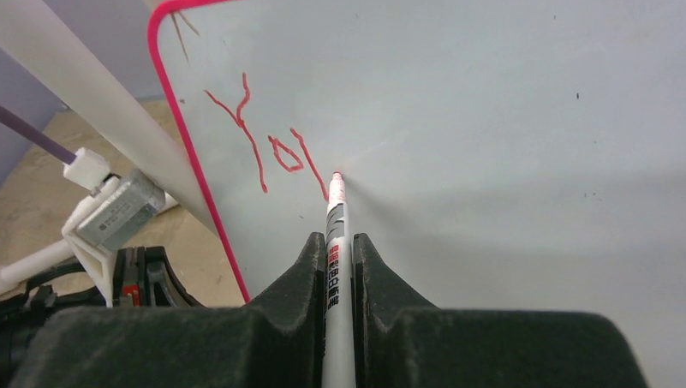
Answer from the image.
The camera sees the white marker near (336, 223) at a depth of 150 millimetres.
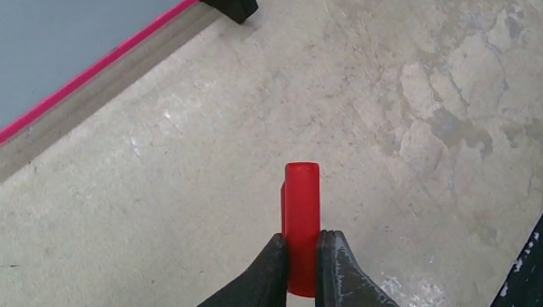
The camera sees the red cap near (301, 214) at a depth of 141 millimetres.
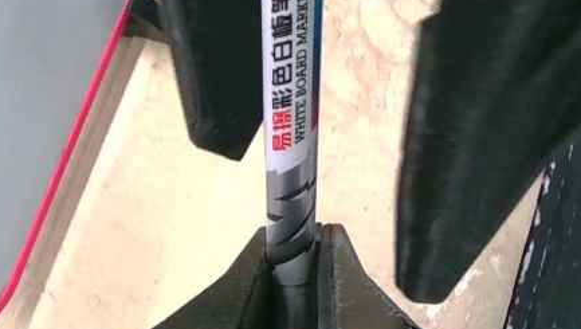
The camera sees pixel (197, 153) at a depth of 308 millimetres.
